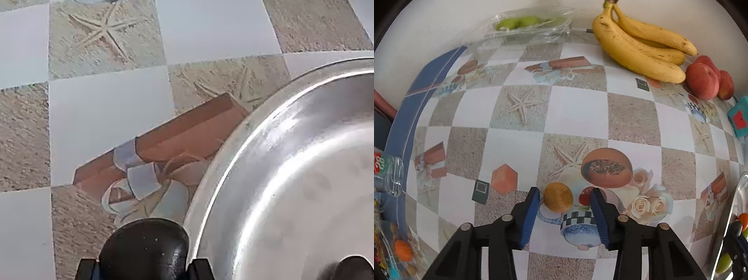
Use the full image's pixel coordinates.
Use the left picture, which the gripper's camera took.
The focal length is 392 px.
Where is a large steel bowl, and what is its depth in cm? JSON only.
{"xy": [327, 141], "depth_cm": 18.1}
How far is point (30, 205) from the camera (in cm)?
19.1
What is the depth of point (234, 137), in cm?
15.8
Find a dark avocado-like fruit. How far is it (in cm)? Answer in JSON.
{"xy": [146, 271], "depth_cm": 11.0}
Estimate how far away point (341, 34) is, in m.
0.211
